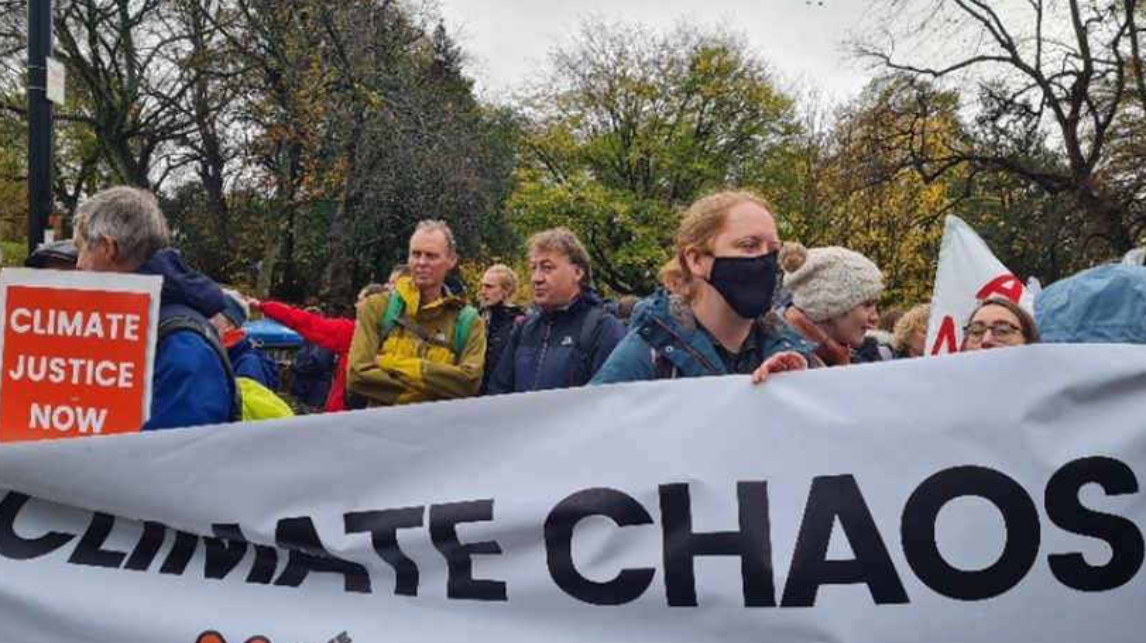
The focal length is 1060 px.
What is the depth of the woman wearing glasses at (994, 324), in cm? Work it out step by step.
Edge pixels: (961, 342), (1037, 333)
Physical span: about 21.7 cm
Span in the image = sqrt((1037 - 961)^2 + (342 - 333)^2) = 77 px
Depth = focal length * physical span / span in the image = 1060 * 21.7 / 77 = 298.7 cm
